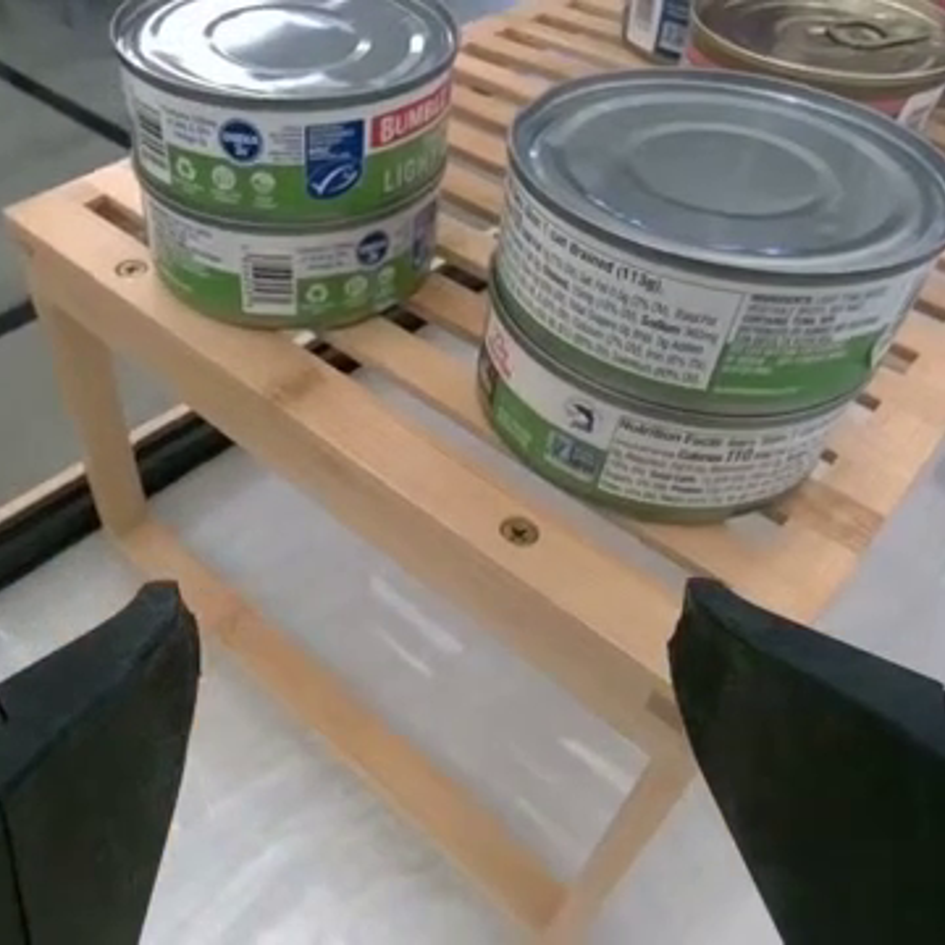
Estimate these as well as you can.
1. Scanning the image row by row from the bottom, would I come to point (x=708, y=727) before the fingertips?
Yes.
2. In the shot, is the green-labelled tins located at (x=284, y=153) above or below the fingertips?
In the shot, the green-labelled tins located at (x=284, y=153) is above the fingertips.
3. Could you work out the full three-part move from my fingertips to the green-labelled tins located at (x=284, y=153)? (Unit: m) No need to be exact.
0.03 metres left, 0.06 metres up and 0.11 metres forward in the gripper frame.
